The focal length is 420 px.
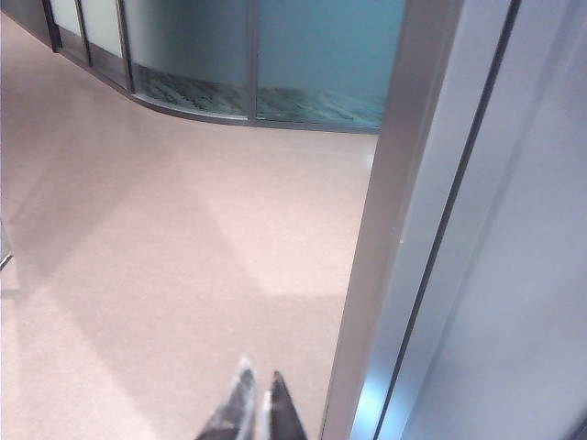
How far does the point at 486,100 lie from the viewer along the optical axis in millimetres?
208

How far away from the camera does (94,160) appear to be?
79.82 inches

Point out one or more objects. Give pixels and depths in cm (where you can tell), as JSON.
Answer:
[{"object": "curved glass partition", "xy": [258, 55]}, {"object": "silver frame post", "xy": [385, 238], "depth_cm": 27.5}, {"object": "pinkish floor", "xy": [165, 238], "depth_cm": 156.8}]

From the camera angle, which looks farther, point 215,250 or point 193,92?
point 193,92

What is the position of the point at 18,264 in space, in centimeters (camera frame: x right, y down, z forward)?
(-93.6, 14.4, 138.6)

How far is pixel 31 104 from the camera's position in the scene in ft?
8.32

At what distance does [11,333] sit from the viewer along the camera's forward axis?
3.798 feet

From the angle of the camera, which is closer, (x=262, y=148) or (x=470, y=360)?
(x=470, y=360)

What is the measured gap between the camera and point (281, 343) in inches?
47.58

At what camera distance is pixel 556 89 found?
20.8cm

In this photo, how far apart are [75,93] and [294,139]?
1.51 m

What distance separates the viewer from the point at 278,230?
167.9cm

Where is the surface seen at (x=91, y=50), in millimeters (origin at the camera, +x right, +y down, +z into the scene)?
(-1476, -1198, 2940)

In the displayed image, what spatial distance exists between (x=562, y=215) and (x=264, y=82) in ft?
8.00

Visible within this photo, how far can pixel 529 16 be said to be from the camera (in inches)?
7.39

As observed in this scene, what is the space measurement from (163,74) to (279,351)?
2031 millimetres

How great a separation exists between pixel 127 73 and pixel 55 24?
44.42 inches

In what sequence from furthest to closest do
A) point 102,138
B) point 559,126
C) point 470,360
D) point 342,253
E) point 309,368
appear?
point 102,138 > point 342,253 > point 309,368 > point 470,360 > point 559,126
